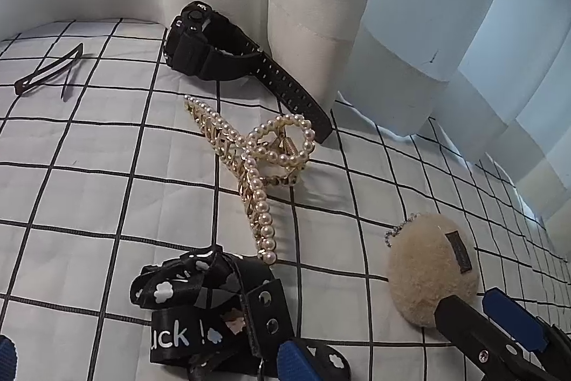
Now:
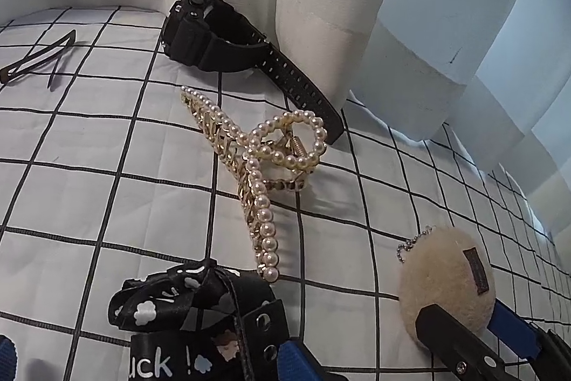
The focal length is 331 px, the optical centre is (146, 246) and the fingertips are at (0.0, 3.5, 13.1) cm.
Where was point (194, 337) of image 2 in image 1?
[206, 314]
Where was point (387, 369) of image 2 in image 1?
[380, 343]
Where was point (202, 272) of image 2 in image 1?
[210, 256]
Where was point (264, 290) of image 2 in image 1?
[264, 271]
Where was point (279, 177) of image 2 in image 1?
[274, 174]
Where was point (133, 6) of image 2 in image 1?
[135, 18]
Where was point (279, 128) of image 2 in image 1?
[273, 131]
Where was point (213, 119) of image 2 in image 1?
[214, 124]
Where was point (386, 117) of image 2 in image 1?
[373, 116]
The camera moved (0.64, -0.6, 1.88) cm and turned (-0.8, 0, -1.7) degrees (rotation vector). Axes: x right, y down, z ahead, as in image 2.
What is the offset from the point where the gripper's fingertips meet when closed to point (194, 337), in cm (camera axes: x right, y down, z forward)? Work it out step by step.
Same point in image 1: (206, 314)
Lens distortion: small
Without the rotation = (206, 314) rotated by (0.8, 0, 1.7) degrees = (204, 311)
Disparity in y = 311 − 337 = -26 px
Pixels from centre = 311 − 246 = 65 px
Depth = (focal length × move down − pixels from centre × move ahead) / disparity = (331 × (-0.6) − 65 × 1.88) / (-26) = (-198.6 − 122.2) / (-26) = -320.8 / (-26) = 12.3 cm
Right of the camera ≈ 1.9 cm
Down from the camera ≈ 3.5 cm
Offset = (right, down, depth) − fingertips = (1.9, 3.5, 12.3) − (0.0, 3.5, 13.1) = (1.9, 0.0, -0.8) cm
Between the fingers? yes
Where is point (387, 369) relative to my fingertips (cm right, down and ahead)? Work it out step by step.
Same point in image 1: (380, 343)
Lens distortion: too large to triangulate
Depth ≈ 12.0 cm
Right of the camera ≈ 11.7 cm
Down from the camera ≈ 6.0 cm
Offset = (right, down, depth) − fingertips = (11.7, 6.0, 12.0) − (0.0, 3.5, 13.1) = (11.7, 2.5, -1.1) cm
Between the fingers? no
